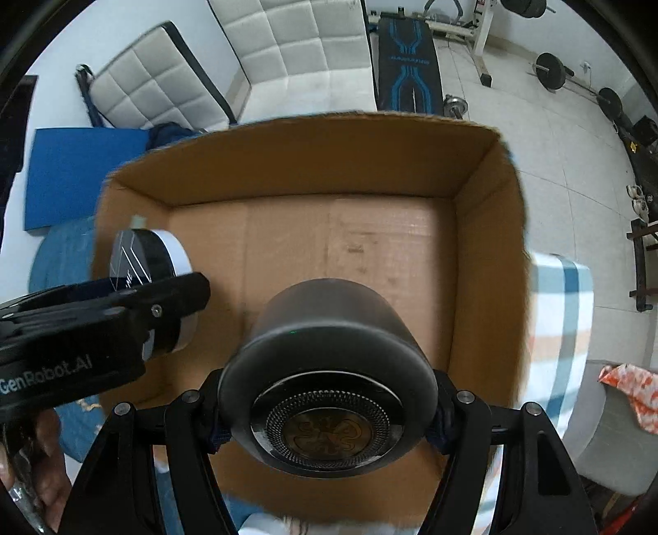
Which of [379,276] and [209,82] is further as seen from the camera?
[209,82]

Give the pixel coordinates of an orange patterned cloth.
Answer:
[629,391]

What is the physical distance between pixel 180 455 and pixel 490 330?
0.552ft

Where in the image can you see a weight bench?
(407,62)

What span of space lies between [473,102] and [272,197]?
128.5cm

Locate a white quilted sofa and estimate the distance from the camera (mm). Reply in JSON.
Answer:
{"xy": [296, 62], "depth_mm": 532}

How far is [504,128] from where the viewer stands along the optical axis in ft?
2.76

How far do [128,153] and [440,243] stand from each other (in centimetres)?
81.8

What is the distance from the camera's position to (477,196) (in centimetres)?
15.1

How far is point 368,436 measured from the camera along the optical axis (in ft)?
0.23

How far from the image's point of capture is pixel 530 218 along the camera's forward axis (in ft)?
2.64

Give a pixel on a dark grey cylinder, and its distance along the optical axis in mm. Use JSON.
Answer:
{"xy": [329, 371], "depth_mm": 66}

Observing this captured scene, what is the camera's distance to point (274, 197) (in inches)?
8.79

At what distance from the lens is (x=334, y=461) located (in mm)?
71

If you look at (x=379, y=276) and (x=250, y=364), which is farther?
(x=379, y=276)

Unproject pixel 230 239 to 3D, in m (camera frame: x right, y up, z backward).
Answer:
(-0.092, 0.037, -0.229)

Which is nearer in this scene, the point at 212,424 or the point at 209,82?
the point at 212,424

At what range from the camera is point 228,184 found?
0.662ft

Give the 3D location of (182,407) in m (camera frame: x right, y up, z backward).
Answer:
(-0.049, -0.043, -0.067)

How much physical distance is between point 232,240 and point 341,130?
0.15 metres

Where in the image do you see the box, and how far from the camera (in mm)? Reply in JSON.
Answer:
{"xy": [329, 247], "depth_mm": 211}

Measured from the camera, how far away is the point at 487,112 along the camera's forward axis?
2.814ft
